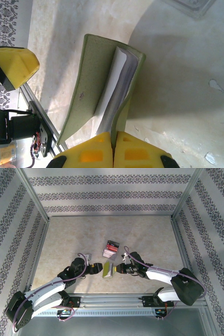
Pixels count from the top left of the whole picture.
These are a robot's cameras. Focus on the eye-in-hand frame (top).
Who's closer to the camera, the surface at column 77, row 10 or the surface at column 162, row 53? I'd say the surface at column 162, row 53.
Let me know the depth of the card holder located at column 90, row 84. Around 5.6 in.
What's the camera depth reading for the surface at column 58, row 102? 12.3 in, roughly.
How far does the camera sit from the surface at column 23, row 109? It's about 22.8 in away.
